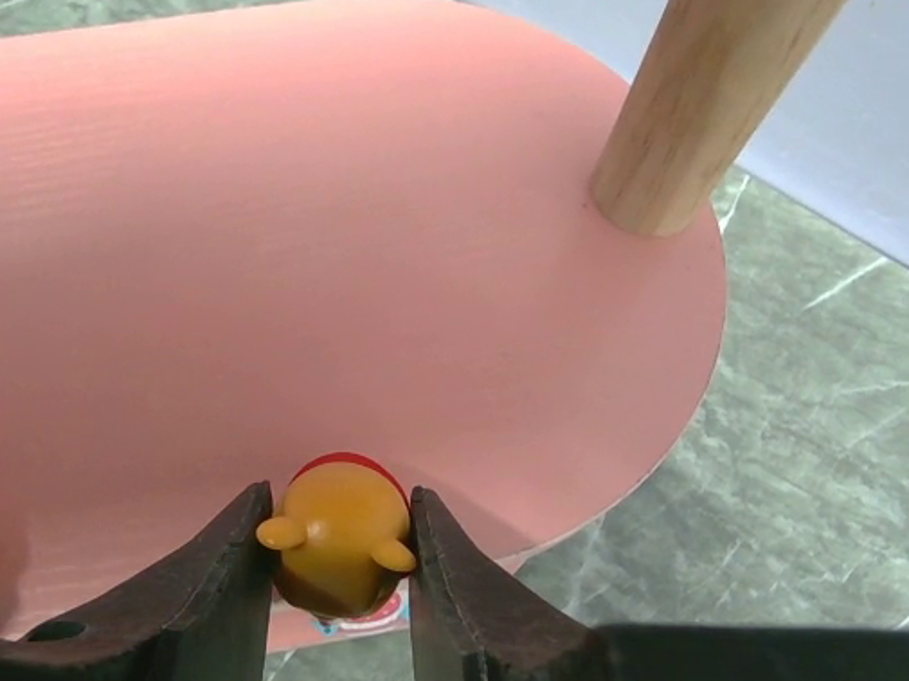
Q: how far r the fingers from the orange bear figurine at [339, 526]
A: ~0.031 m
